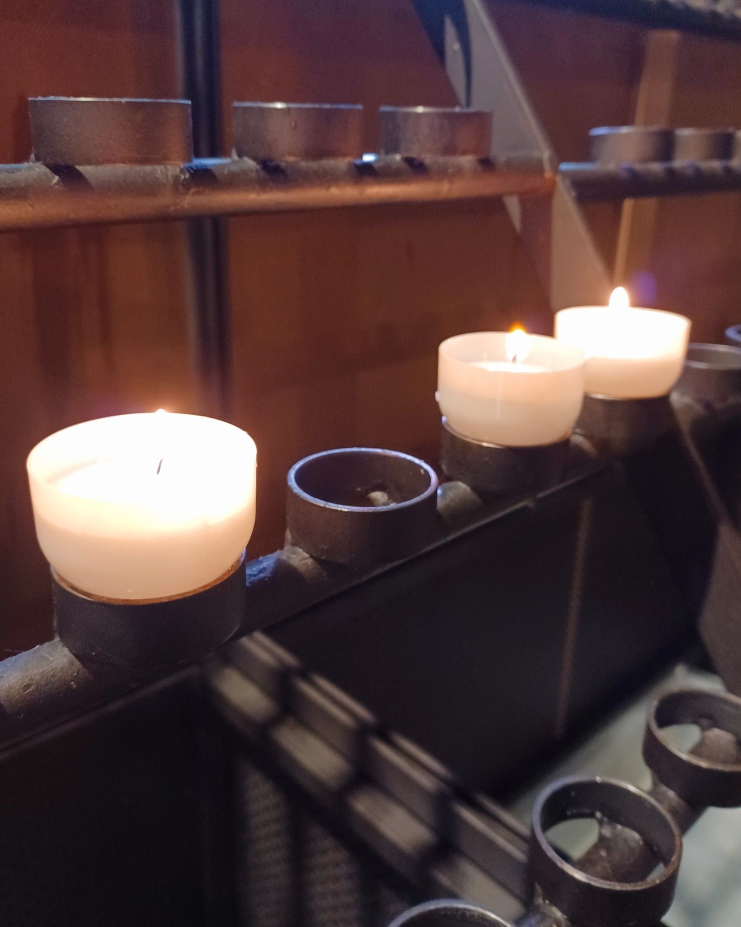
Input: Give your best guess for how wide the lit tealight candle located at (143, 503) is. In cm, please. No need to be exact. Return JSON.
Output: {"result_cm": 6}
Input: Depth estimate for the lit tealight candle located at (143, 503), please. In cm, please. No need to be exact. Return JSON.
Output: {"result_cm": 31}
